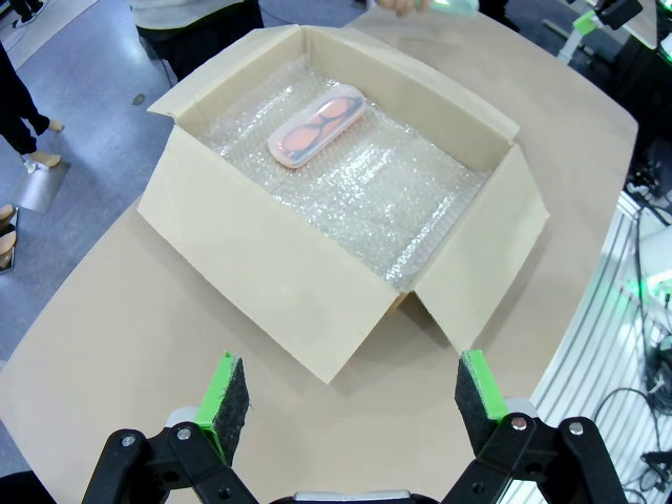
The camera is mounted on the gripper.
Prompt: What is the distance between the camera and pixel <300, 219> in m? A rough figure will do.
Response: Relative to the camera, pixel <300, 219> sits at a depth of 0.39 metres.

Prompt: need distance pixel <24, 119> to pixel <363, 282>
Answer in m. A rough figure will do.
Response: distance from pixel <24, 119> to pixel <363, 282> is roughly 2.29 metres

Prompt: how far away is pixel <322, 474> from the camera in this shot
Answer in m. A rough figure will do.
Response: The camera is separated from pixel <322, 474> by 0.39 metres.

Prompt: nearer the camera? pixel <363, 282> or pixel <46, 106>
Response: Between pixel <46, 106> and pixel <363, 282>, the nearer to the camera turns out to be pixel <363, 282>.

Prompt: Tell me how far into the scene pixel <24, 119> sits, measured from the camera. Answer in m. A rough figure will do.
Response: The depth of pixel <24, 119> is 1.54 metres.

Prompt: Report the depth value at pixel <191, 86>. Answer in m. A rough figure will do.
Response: The distance between the camera and pixel <191, 86> comes out to 0.48 metres.

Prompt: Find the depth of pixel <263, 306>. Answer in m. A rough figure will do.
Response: Relative to the camera, pixel <263, 306> sits at a depth of 0.41 metres.

